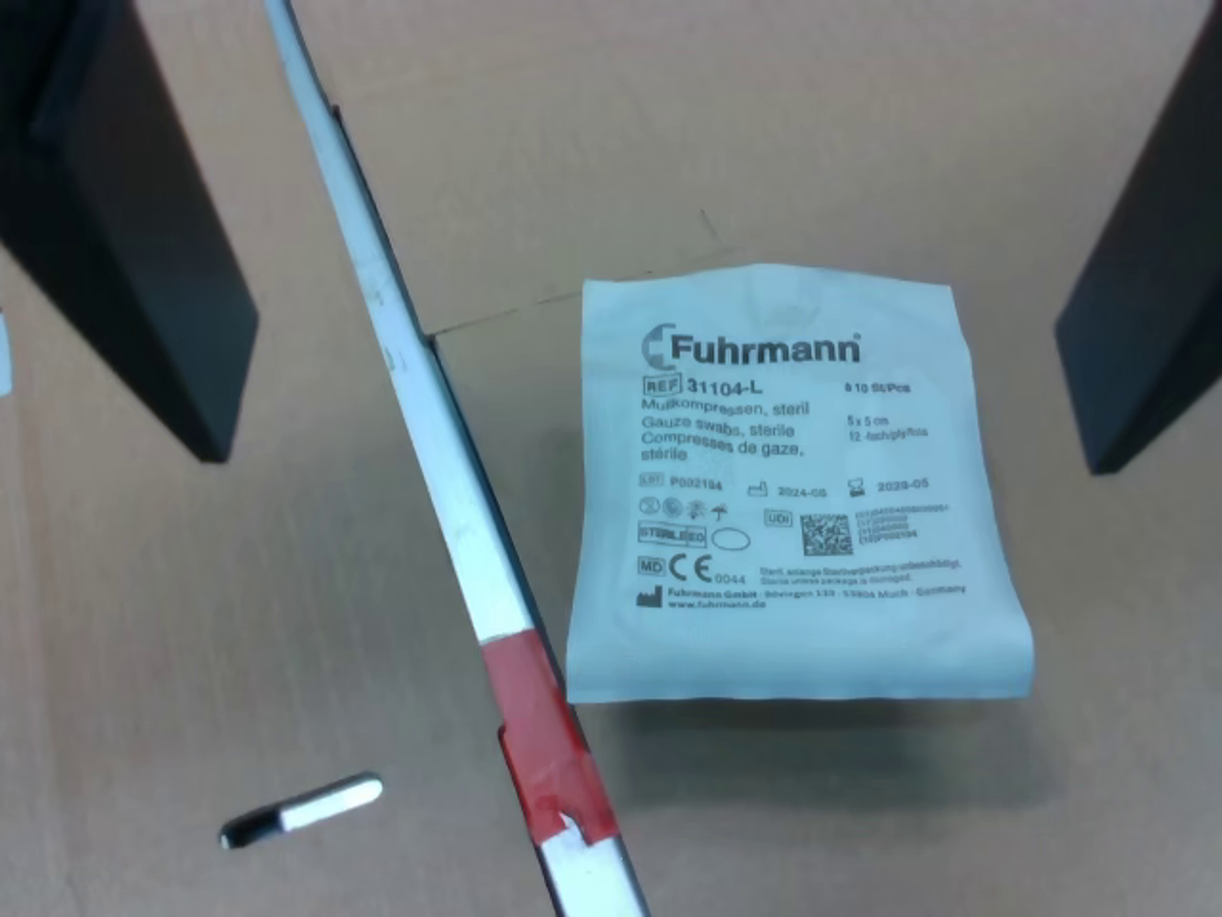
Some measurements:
the small square white cotton packet located at 791,539_width (metres): 0.07
real distance the white strip located at 489,587 to the small square white cotton packet located at 791,539 (metres): 0.06
range to the white strip located at 489,587 (metres): 0.23
